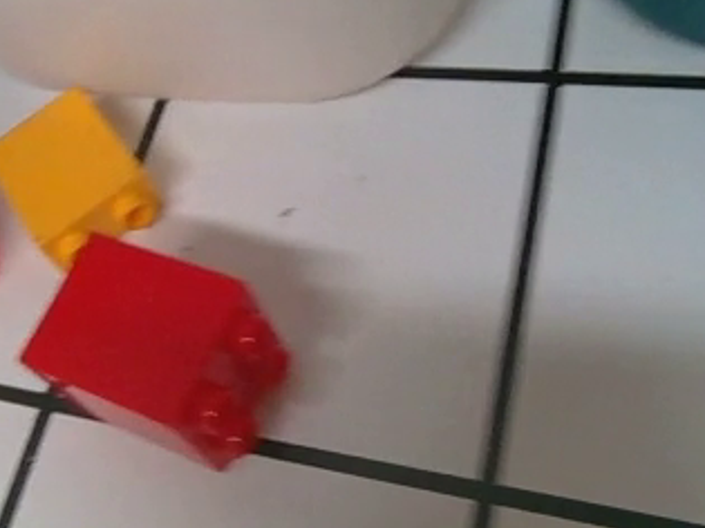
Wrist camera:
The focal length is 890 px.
the yellow brick observed depth (centimetres): 21.0
